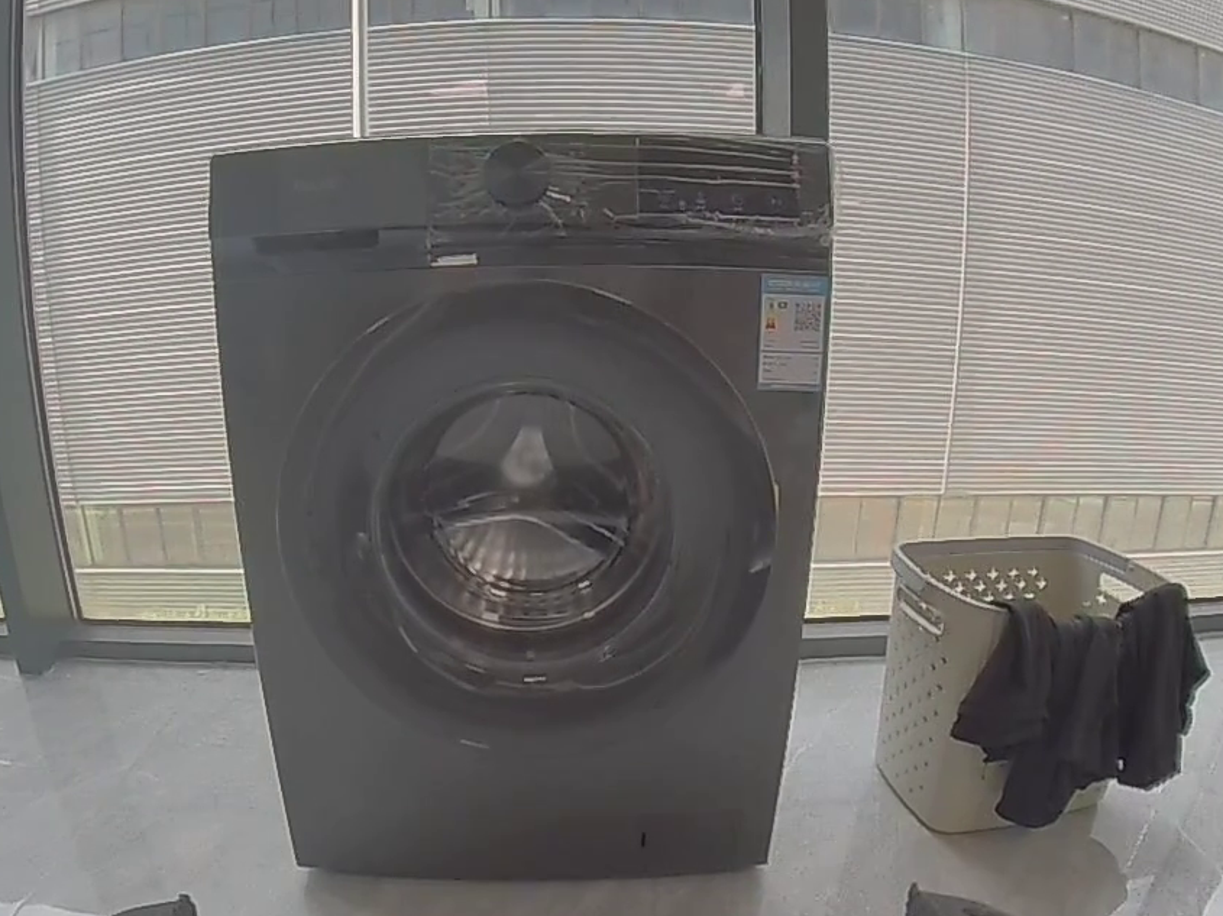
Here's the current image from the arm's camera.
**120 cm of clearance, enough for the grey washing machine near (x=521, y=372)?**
Yep

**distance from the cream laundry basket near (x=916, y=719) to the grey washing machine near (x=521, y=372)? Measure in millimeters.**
696

